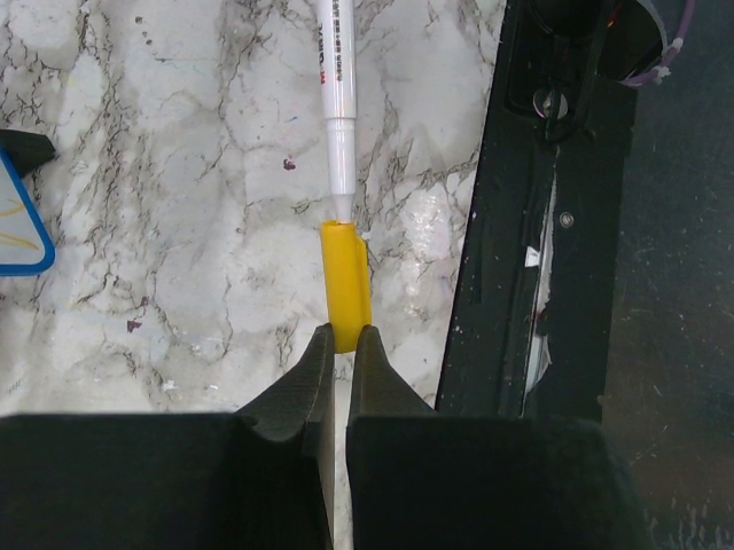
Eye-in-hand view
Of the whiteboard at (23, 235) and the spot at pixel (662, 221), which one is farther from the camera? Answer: The spot at pixel (662, 221).
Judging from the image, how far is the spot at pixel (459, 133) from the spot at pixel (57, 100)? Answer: 29.0 centimetres.
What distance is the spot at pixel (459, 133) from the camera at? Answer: 35.3 centimetres.
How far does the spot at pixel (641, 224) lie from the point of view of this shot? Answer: 36.2 centimetres.
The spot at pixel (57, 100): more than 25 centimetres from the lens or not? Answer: Yes.
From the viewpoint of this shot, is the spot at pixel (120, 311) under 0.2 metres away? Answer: No.
